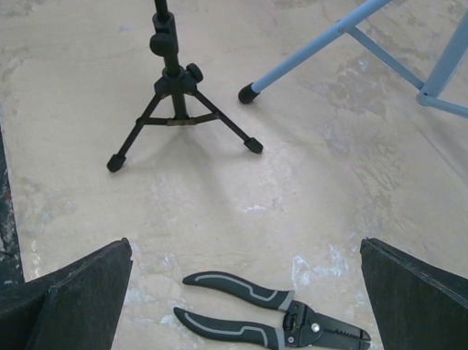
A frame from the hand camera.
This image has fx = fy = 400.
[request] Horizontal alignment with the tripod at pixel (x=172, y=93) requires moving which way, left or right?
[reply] Going by the photo, left.
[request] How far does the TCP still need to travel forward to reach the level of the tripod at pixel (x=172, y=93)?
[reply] 260 mm in the pointing direction.
